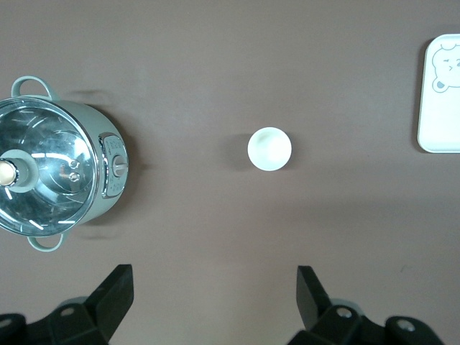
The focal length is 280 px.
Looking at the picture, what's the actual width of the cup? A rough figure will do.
About 8 cm.

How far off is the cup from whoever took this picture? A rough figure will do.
About 52 cm.

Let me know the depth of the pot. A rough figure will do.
About 51 cm.

